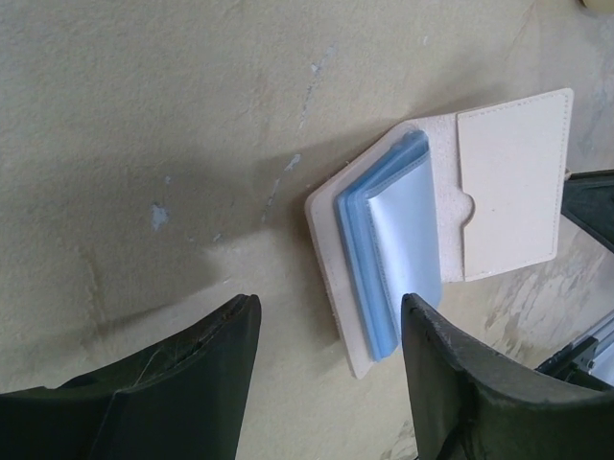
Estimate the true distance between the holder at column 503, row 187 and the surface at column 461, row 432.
16.3 centimetres
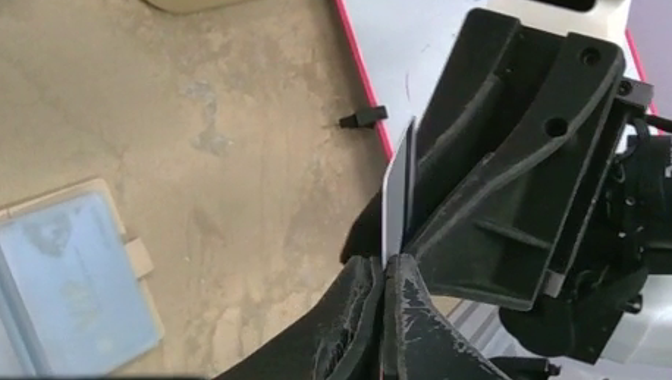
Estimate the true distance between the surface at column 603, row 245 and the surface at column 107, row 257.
26.9 centimetres
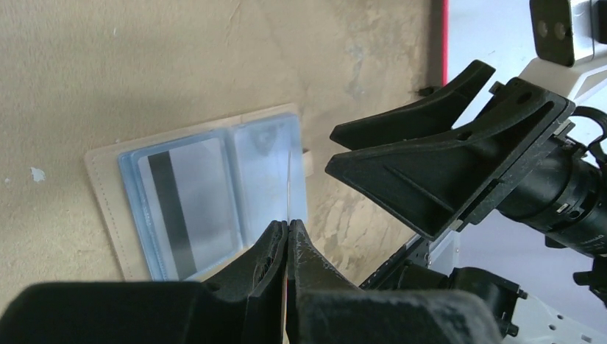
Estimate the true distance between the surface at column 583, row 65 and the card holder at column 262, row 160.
20.3 centimetres
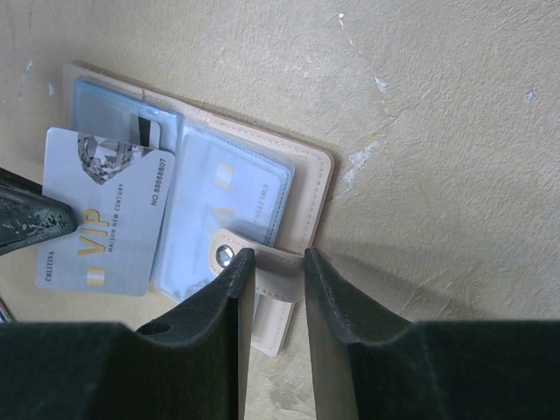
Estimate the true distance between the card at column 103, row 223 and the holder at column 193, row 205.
4.6 centimetres
